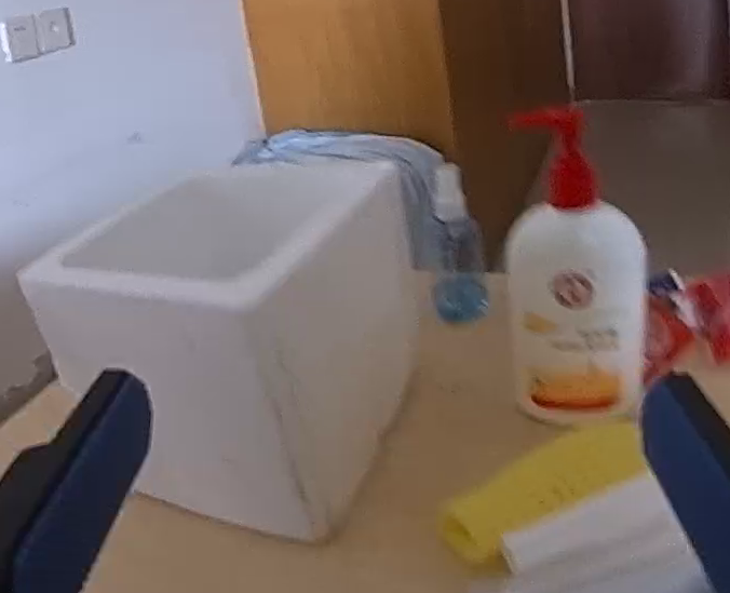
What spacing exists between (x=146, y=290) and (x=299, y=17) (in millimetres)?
1586

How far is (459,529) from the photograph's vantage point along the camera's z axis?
1.078ft

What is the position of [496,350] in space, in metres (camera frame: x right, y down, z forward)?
(0.097, 0.042, 0.489)

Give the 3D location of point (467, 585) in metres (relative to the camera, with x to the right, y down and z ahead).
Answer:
(0.050, 0.149, 0.312)

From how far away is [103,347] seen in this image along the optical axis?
1.091 feet

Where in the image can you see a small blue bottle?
(457, 259)

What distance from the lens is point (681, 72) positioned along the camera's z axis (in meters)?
3.51

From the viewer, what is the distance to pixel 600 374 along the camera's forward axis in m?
0.37

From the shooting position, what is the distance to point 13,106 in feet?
3.66

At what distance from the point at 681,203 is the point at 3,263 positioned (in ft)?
7.54

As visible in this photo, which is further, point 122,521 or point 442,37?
point 442,37

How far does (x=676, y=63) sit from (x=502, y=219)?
86.04 inches

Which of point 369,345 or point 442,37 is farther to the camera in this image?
point 442,37

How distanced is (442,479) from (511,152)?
7.000ft

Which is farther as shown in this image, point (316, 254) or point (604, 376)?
point (604, 376)

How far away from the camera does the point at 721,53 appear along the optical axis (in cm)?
335.1

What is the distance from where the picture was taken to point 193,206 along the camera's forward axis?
1.497 feet

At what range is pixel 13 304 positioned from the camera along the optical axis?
117.1 centimetres
